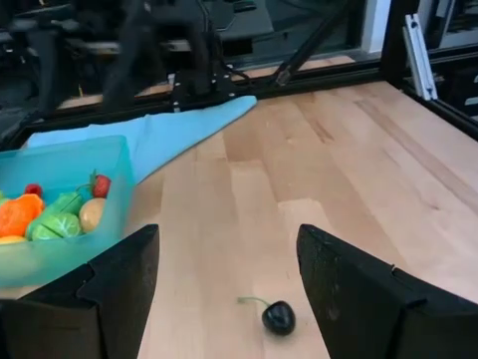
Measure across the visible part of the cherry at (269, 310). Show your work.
Physical span ≈ 1.9 cm
Opposite edges: (262, 318), (279, 300)
Span in the image = sqrt((279 - 262)^2 + (318 - 300)^2) = 25 px
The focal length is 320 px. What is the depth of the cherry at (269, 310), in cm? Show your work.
Distance from the camera = focal length * physical span / span in the image = 320 * 1.9 / 25 = 24.3 cm
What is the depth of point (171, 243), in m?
0.35
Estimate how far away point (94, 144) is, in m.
0.44
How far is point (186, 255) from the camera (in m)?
0.33
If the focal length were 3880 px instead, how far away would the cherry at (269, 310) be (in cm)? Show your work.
Distance from the camera = focal length * physical span / span in the image = 3880 * 1.9 / 25 = 294.9 cm
